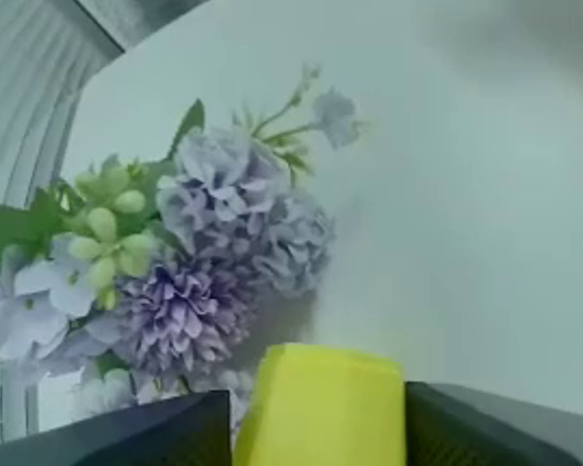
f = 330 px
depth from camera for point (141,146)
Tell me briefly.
25.9cm.

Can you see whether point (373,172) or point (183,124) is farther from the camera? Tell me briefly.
My answer is point (373,172).

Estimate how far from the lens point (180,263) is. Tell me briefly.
That's 10.3cm.

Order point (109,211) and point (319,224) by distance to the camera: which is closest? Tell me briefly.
Point (109,211) is in front.

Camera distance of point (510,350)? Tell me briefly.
Around 11.3cm.

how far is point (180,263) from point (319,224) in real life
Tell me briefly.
About 5.2cm, straight-line.

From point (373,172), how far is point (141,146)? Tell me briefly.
I get 19.6cm.

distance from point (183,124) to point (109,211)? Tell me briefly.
I get 5.5cm.

